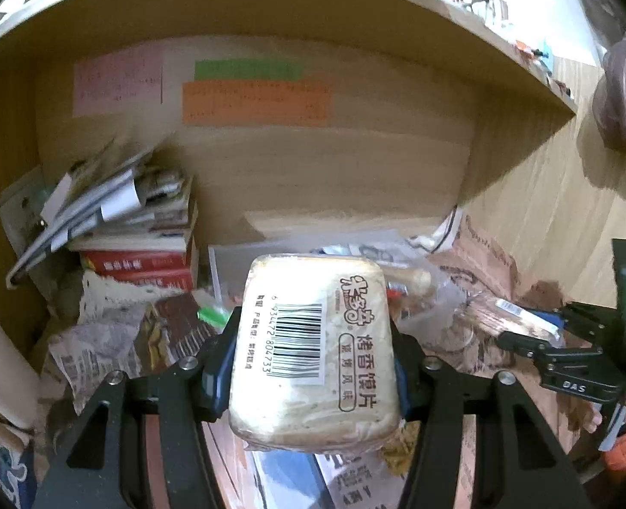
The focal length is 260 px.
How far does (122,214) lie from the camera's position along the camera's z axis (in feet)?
0.62

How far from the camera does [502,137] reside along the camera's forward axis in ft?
1.16

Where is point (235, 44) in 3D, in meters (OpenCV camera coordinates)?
(-0.099, -0.267, 0.245)

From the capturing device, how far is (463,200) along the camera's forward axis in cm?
48.5

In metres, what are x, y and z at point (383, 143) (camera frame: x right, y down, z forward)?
(0.114, -0.179, 0.388)

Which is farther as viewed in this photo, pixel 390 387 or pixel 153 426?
pixel 153 426

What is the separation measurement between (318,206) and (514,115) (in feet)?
1.32

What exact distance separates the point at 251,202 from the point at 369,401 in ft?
1.17

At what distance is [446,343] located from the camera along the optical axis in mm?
289

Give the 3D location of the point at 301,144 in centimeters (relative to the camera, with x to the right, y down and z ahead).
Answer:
(-1.6, -15.8, 35.7)

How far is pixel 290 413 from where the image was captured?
0.224 ft

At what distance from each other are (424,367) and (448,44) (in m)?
0.28

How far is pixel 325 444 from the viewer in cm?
6.3

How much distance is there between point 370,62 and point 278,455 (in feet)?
1.57

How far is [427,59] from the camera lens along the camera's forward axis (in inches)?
10.85

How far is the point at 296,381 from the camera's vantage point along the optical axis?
7.5cm

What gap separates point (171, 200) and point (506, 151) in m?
0.53

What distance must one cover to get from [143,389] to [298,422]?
0.05 m

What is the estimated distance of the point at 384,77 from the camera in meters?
0.32

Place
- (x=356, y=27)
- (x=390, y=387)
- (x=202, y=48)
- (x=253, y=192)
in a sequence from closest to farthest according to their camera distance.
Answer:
(x=390, y=387), (x=356, y=27), (x=202, y=48), (x=253, y=192)

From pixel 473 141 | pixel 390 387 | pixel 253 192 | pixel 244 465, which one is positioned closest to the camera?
pixel 390 387

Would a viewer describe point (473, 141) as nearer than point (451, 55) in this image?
No

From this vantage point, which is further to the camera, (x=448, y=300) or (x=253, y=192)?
(x=253, y=192)
